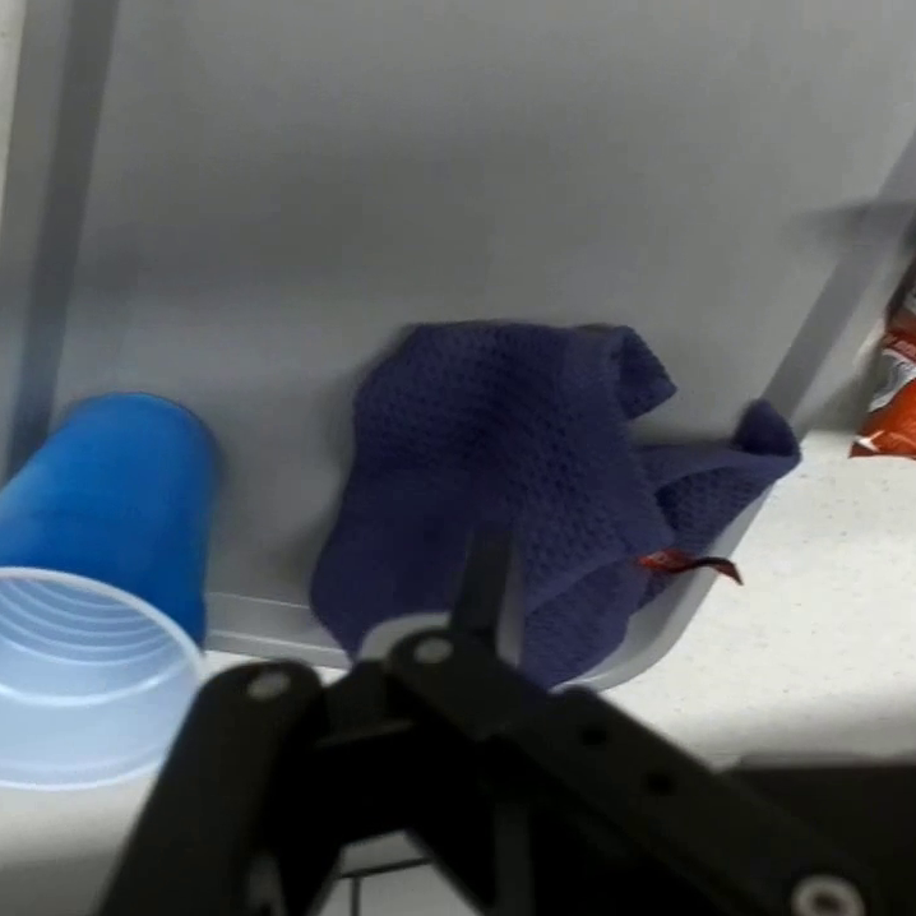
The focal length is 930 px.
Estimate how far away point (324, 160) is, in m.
0.315
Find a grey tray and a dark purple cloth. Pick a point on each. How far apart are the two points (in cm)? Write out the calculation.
Grey tray: at (334, 170), depth ≈ 31.7 cm
Dark purple cloth: at (499, 403), depth ≈ 33.7 cm
Offset in the image plane ≈ 9.5 cm
Depth offset = 33.7 − 31.7 = 2.0 cm
Distance = √(offset in the image plane² + depth offset²) = √(9.5² + 2.0²) = 9.7 cm
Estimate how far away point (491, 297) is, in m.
0.353
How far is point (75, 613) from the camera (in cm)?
31.4
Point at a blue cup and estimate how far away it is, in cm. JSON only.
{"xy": [33, 671], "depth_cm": 30.5}
